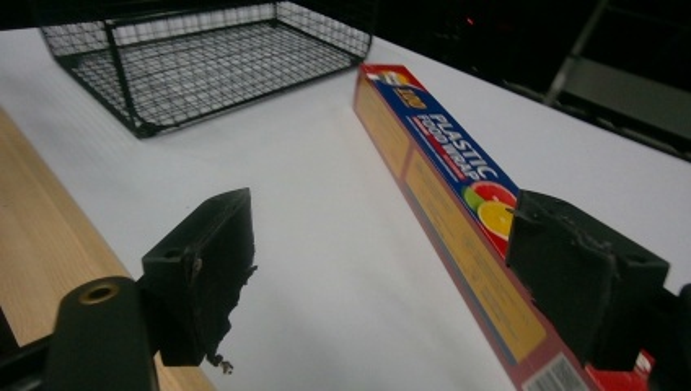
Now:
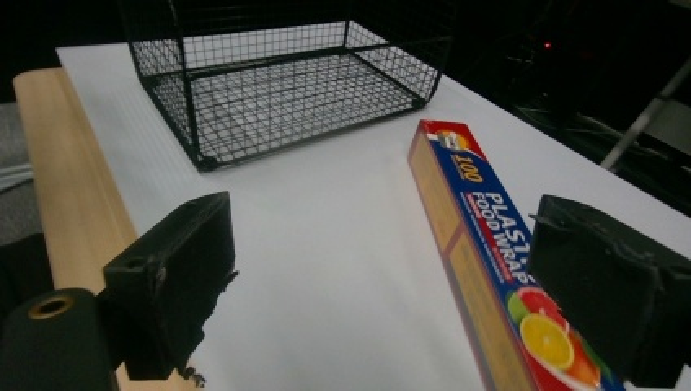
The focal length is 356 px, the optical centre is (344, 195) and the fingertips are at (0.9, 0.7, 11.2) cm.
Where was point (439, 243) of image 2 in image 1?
[393, 171]
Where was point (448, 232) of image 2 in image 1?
[401, 156]
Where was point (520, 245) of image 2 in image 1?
[468, 151]
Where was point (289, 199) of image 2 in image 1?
[239, 153]
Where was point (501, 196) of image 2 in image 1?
[444, 116]
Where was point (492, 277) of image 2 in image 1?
[447, 178]
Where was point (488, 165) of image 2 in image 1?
[429, 95]
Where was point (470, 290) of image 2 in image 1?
[428, 201]
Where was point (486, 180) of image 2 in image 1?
[429, 106]
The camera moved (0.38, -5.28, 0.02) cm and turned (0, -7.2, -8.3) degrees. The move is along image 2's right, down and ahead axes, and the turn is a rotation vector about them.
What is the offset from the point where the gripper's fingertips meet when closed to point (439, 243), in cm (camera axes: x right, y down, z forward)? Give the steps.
In image 1: (393, 171)
Lens distortion: small
With the camera's turn undone = (393, 171) rotated by (0, 7.2, 8.3) degrees = (443, 181)
Shift in y = 181 - 243 = -62 px
Pixels from centre = 181 - 195 = -14 px
Depth = (focal length * move down - pixels from centre * move ahead) / shift = (356 * (-5.28) - (-14) * 0.02) / (-62) = (-1879.68 - (-0.28)) / (-62) = -1879.4 / (-62) = 30.3 cm
Right of the camera = (x - centre x) * depth / focal length = (439 - 344) * 30.3 / 356 = 8.1 cm
Down from the camera = (y - centre y) * depth / focal length = (243 - 195) * 30.3 / 356 = 4.1 cm
Offset = (right, down, depth) - fingertips = (8.1, 4.1, 30.3) - (0.9, 0.7, 11.2) = (7.2, 3.4, 19.1) cm
Between the fingers? no
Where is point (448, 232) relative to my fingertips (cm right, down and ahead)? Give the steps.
In image 1: (401, 156)
Lens distortion: small
With the camera's turn undone = (401, 156) rotated by (0, 7.2, 8.3) degrees = (453, 167)
Shift in y = 167 - 232 = -65 px
Pixels from centre = 167 - 195 = -28 px
Depth = (focal length * move down - pixels from centre * move ahead) / shift = (356 * (-5.28) - (-28) * 0.02) / (-65) = (-1879.68 - (-0.56)) / (-65) = -1879.12 / (-65) = 28.9 cm
Right of the camera = (x - centre x) * depth / focal length = (448 - 344) * 28.9 / 356 = 8.4 cm
Down from the camera = (y - centre y) * depth / focal length = (232 - 195) * 28.9 / 356 = 3.0 cm
Offset = (right, down, depth) - fingertips = (8.4, 3.0, 28.9) - (0.9, 0.7, 11.2) = (7.5, 2.3, 17.7) cm
Between the fingers? no
